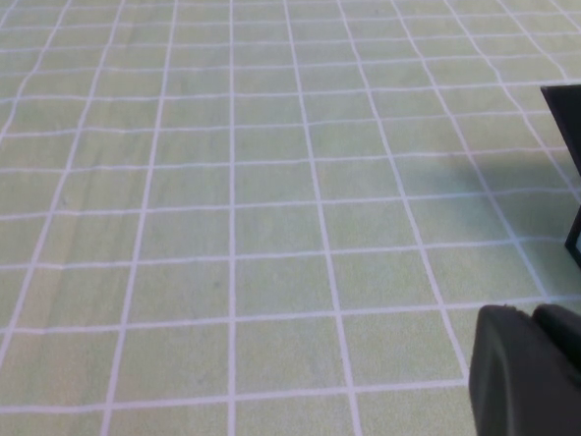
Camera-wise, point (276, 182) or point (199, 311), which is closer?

point (199, 311)

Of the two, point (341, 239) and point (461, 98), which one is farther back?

point (461, 98)

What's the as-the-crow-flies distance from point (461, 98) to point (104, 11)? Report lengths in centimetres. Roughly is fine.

31

